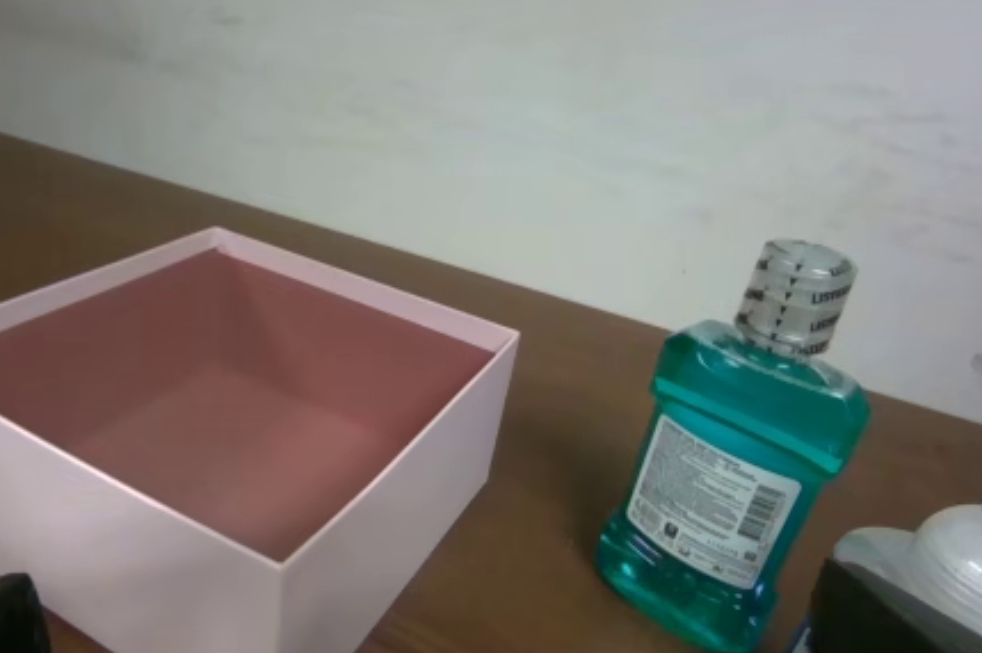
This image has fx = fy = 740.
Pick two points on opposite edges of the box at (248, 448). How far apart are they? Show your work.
Actual span ≈ 21.4 cm
Edges: (22, 296), (420, 563)
Apparent span = √((420 − 22)² + (563 − 296)²) = 479 px
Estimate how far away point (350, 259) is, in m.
0.659
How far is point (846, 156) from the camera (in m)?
0.510
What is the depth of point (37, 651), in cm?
9.4
